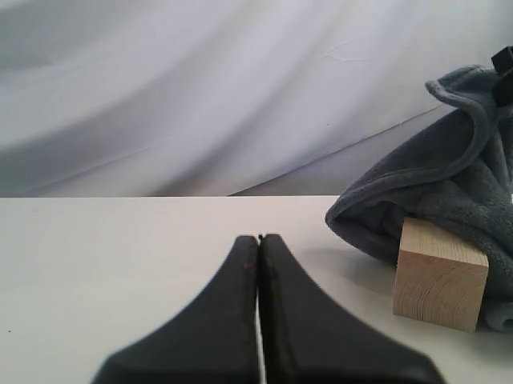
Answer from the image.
right of the claw: the cube seen at (440, 273)?
A. No B. Yes
B
In gripper-forward terms, how far away is the cube seen at (440, 273) from the tips?
A. 2.2 inches B. 8.0 inches C. 3.3 inches D. 5.2 inches
D
